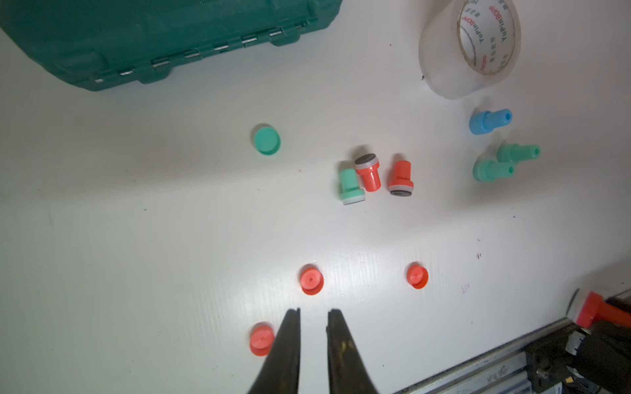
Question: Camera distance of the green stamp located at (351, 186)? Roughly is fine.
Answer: ~23 cm.

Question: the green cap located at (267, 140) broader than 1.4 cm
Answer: Yes.

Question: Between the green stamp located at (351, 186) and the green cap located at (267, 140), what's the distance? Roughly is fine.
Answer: ~10 cm.

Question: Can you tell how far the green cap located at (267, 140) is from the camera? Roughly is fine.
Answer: ~22 cm.

